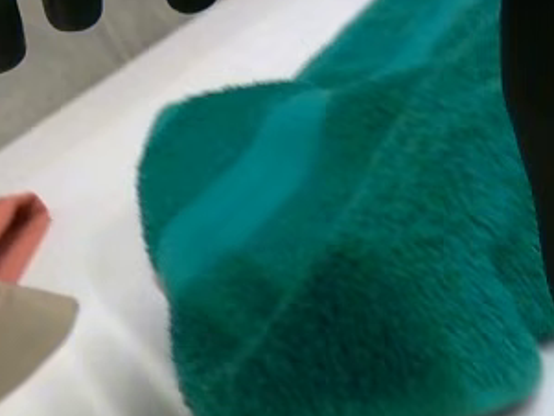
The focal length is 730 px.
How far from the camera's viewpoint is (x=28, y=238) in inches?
16.27

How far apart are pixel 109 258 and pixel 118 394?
0.115 meters

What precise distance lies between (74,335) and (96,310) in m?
0.017

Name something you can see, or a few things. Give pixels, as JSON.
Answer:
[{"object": "towel", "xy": [356, 256]}]

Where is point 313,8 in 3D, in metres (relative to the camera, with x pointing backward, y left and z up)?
(-0.574, -0.026, 0.151)

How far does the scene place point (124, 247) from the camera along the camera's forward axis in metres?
0.358

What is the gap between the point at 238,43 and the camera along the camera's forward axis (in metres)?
0.594

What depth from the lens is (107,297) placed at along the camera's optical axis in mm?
321

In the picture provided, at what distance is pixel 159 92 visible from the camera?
58.2 centimetres

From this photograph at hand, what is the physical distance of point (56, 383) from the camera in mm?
277

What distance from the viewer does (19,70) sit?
2.263 ft

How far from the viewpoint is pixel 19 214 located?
0.425 metres

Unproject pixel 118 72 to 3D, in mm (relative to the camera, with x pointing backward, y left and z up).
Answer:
(-722, 158, 133)
